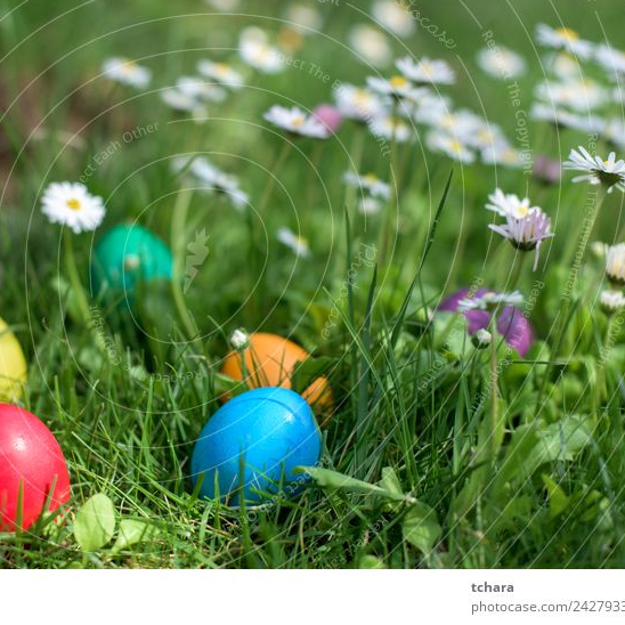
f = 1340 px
From the lens, the orange easter egg at pixel (276,370) is about 58.9 cm away.
The green leaf at pixel (348,484) sits 52.1 cm from the camera.
The distance from the camera to the flower stem at pixel (570,285) is 57.1 cm.
Seen from the camera, of the red easter egg at pixel (5,468) and point (185,325) the further one is point (185,325).
The vector from the red easter egg at pixel (5,468) to the flower stem at pixel (570,285) has a length of 25.0 cm.
In this image, the depth of the blue easter egg at pixel (256,446) is roughly 53.1 cm.
Relative to the camera, point (298,374) sits at a depth of 57.8 cm.
In this image, the depth of point (345,492) is roughly 53.0 cm.
